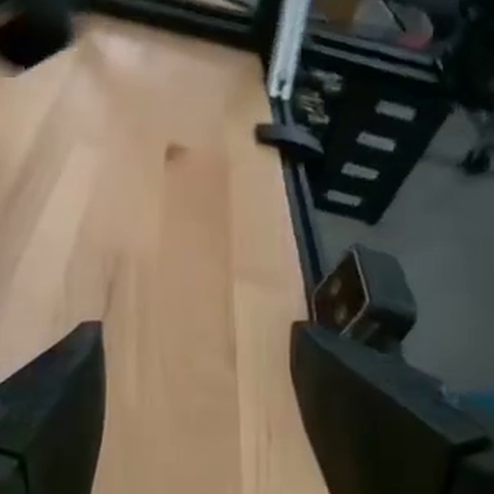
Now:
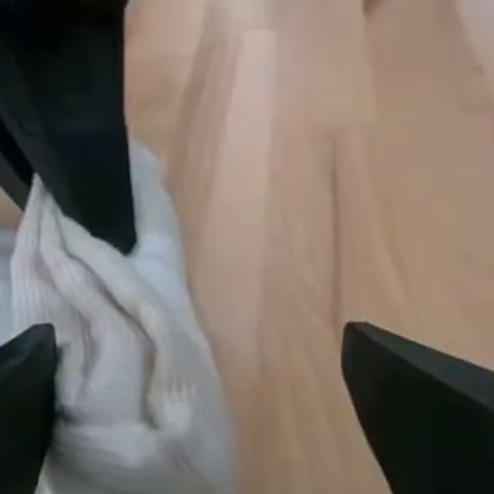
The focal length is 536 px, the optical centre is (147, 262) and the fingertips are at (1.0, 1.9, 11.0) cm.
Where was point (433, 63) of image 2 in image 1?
[202, 216]
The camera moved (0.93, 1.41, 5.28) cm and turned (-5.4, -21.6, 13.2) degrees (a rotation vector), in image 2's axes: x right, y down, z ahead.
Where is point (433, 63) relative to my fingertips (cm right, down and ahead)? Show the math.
Same point in image 1: (202, 216)
Lens distortion: small
Corrected for the turn = (202, 216) rotated by (5.4, 21.6, -13.2) degrees = (405, 118)
Shift in y = 118 - 63 = 55 px
Pixels from centre = 118 - 262 = -144 px
Depth = (focal length · move down - pixels from centre · move ahead) / shift = (536 · 1.41 - (-144) · 5.28) / 55 = (755.76 - (-760.32)) / 55 = 1516.08 / 55 = 27.6 cm
Right of the camera ≈ 14.9 cm
Down from the camera ≈ -10.4 cm
Offset = (right, down, depth) - fingertips = (14.9, -10.4, 27.6) - (1.0, 1.9, 11.0) = (13.9, -12.3, 16.6) cm
Between the fingers? no
